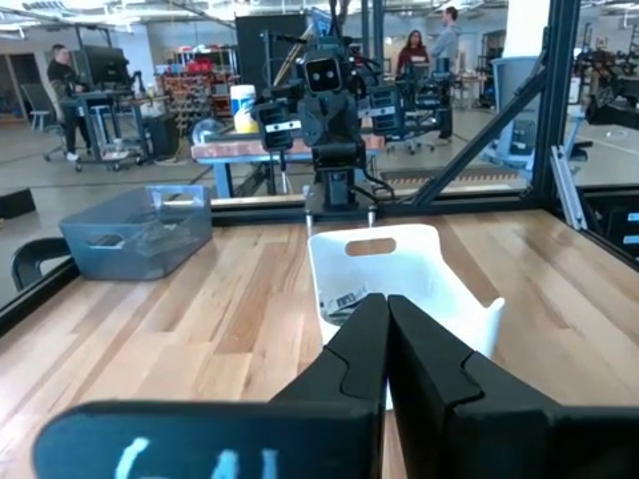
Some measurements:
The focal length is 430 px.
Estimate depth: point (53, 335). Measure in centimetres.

47.5 centimetres

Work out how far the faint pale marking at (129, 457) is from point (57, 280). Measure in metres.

0.634 metres

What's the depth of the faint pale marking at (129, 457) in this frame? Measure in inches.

1.4 inches

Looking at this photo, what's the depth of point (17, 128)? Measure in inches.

187.3 inches

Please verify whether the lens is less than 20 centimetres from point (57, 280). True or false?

false

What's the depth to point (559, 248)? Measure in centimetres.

57.4 centimetres

